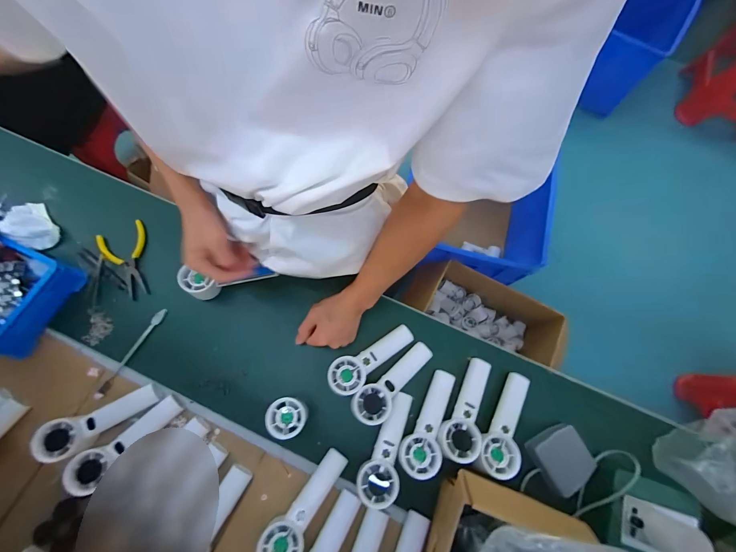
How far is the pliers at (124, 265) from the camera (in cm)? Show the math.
Edge pixels: (139, 219), (133, 300)
Actual span across the line of sight ≈ 15.1 cm
Span in pixels = √((139 - 133)² + (300 - 219)²) = 81 px
Focal length ≈ 310 px
Distance = focal length · actual span / span in pixels = 310 · 15.1 / 81 = 57.8 cm
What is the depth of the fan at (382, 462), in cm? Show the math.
Edge pixels: (398, 392), (381, 510)
Actual span across the line of sight ≈ 17.9 cm
Span in pixels = √((398 - 381)² + (510 - 392)²) = 119 px
Distance = focal length · actual span / span in pixels = 310 · 17.9 / 119 = 46.6 cm
